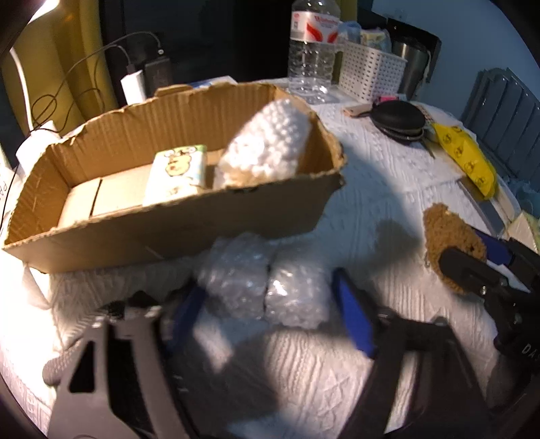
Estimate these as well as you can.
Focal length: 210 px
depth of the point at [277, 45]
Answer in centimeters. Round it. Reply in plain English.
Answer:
In this image, the depth of the point at [277, 45] is roughly 50cm.
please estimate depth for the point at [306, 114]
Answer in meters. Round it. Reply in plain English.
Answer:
From where the picture was taken, the point at [306, 114] is about 0.12m away.
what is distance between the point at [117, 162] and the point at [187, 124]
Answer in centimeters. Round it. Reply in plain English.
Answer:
The distance from the point at [117, 162] to the point at [187, 124] is 9cm.
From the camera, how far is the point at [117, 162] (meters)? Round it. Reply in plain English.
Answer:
The estimated depth of the point at [117, 162] from the camera is 0.17m.
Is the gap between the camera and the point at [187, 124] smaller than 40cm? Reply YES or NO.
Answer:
YES.
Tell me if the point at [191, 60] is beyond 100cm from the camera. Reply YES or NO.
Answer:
NO.
